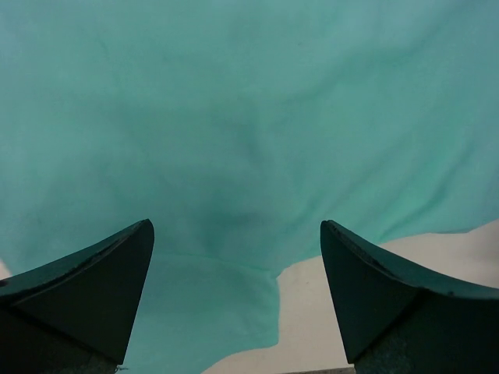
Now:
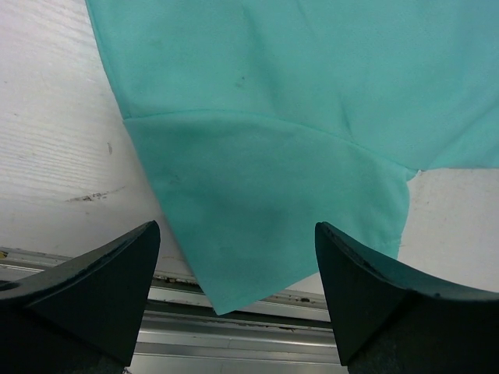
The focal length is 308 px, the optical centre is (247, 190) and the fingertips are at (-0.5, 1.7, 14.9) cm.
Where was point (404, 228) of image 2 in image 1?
[278, 318]
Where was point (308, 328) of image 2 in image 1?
out of view
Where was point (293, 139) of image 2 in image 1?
[169, 265]
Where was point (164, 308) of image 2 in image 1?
out of view
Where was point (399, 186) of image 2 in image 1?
[266, 285]
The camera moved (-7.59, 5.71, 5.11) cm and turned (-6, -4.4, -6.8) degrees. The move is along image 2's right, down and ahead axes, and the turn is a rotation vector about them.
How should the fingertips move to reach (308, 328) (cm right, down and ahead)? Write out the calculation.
In image 1: out of view, so can't triangulate
Depth by eye ≈ 23.4 cm
Right of the camera = (x − centre x) × depth / focal length = (308 − 247) × 23.4 / 308 = 4.6 cm
Down from the camera = (y − centre y) × depth / focal length = (328 − 190) × 23.4 / 308 = 10.5 cm
From the fingertips = (right, down, depth) − fingertips = (4.6, 10.5, 23.4) − (-0.5, 1.7, 14.9) = (5.1, 8.8, 8.5) cm
Between the fingers? no
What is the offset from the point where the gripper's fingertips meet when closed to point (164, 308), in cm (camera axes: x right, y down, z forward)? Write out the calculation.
In image 1: out of view, so can't triangulate
Depth by eye ≈ 20.0 cm
Right of the camera = (x − centre x) × depth / focal length = (164 − 247) × 20.0 / 308 = -5.4 cm
Down from the camera = (y − centre y) × depth / focal length = (308 − 190) × 20.0 / 308 = 7.7 cm
From the fingertips = (right, down, depth) − fingertips = (-5.4, 7.7, 20.0) − (-0.5, 1.7, 14.9) = (-4.9, 6.0, 5.1) cm
Between the fingers? no
